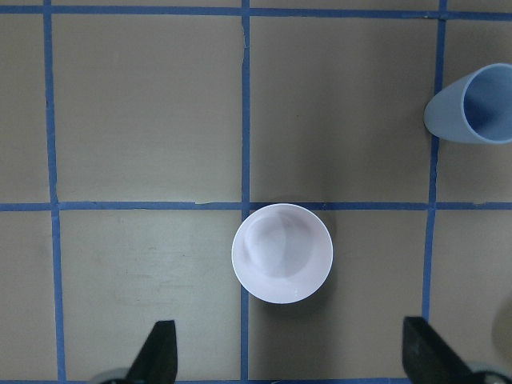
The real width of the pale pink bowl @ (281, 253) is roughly 11.9 cm.
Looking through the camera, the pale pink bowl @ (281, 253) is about 47.5 cm away.
